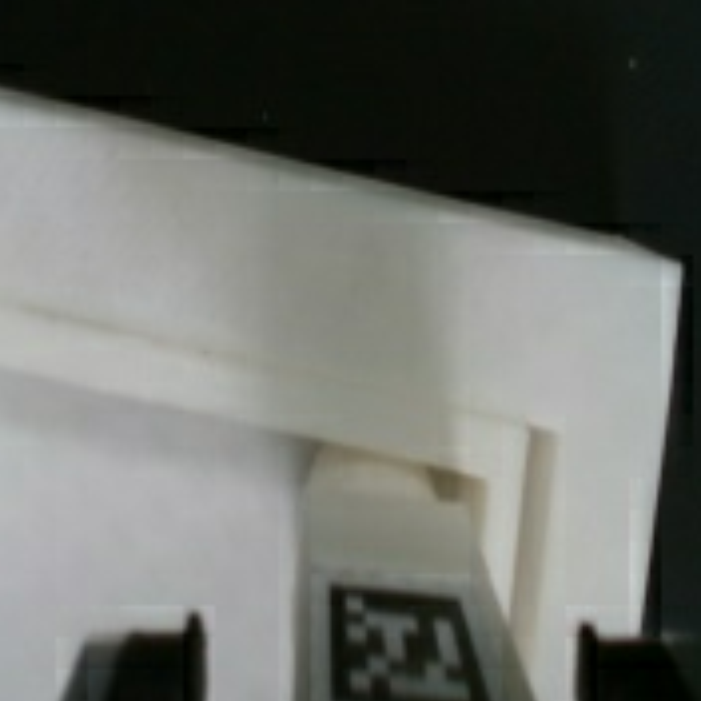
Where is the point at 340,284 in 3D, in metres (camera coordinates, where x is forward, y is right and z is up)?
(0.112, -0.002, 0.007)

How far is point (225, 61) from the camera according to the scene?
0.135 meters

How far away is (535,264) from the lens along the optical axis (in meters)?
0.113

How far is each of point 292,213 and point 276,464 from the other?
4.3 cm

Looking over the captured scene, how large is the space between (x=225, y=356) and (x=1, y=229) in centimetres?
4.1

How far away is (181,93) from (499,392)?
0.249 ft

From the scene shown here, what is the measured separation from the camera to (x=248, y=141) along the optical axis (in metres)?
0.137

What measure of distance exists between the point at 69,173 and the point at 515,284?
79 millimetres

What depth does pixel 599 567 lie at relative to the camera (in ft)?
0.387

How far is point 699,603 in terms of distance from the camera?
0.492ft

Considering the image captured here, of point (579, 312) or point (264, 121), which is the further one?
point (264, 121)

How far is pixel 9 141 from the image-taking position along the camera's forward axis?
109 mm

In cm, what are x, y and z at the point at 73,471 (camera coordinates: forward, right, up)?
(14.2, -6.2, -1.5)

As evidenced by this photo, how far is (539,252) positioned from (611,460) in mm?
26

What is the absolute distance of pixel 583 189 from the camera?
0.455 ft

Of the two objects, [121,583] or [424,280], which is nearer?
[424,280]

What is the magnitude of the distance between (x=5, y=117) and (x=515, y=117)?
0.099 m

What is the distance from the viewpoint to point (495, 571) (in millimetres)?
118

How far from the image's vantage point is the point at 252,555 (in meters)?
0.145

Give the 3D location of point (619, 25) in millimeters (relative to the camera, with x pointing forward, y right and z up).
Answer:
(135, 57, 39)

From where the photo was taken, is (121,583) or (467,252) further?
(121,583)
